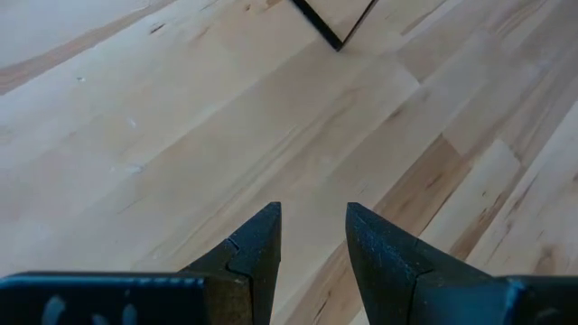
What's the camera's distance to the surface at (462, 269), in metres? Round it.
0.06 metres
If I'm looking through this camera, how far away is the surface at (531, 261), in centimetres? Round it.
26 centimetres
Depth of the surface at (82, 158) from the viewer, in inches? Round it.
7 inches
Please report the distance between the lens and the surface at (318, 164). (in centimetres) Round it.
23 centimetres
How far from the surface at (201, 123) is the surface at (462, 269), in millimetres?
188 millimetres
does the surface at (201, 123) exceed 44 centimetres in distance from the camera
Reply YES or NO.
NO
